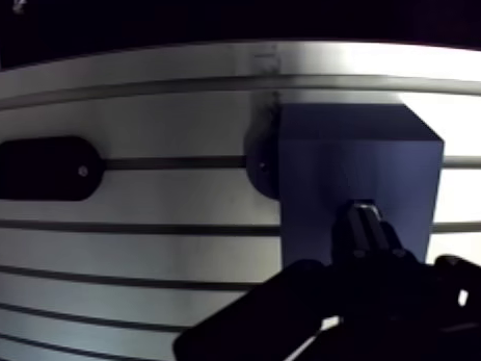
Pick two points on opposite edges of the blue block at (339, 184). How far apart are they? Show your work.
True size: about 7.3 cm
Endpoints: (278, 184), (437, 184)
Size in pixels = 437 - 278 = 159 px
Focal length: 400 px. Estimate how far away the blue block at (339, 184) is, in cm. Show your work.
Depth = focal length * true size / size in pixels = 400 * 7.3 / 159 = 18.4 cm
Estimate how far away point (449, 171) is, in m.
0.248
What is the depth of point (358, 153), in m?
0.170
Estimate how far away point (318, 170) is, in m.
0.173
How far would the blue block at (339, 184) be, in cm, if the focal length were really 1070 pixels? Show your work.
Depth = focal length * true size / size in pixels = 1070 * 7.3 / 159 = 49.1 cm
